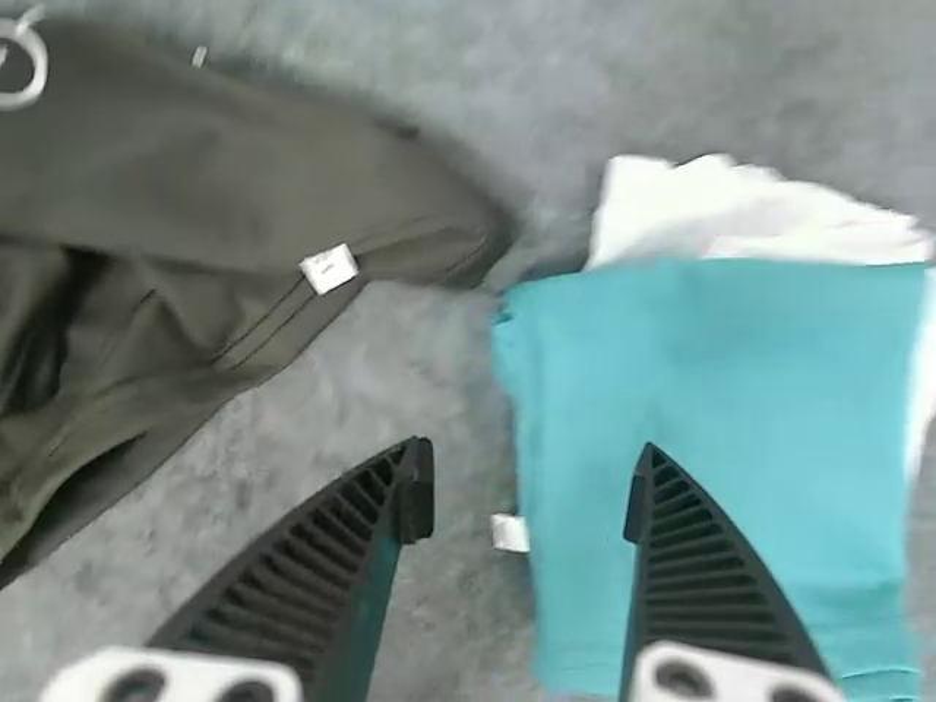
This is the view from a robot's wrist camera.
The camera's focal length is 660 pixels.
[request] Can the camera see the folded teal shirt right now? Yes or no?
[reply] yes
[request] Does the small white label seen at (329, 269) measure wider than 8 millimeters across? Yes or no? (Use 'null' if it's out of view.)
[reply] yes
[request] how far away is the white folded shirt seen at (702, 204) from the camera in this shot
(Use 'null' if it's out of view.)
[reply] It's 250 millimeters away.
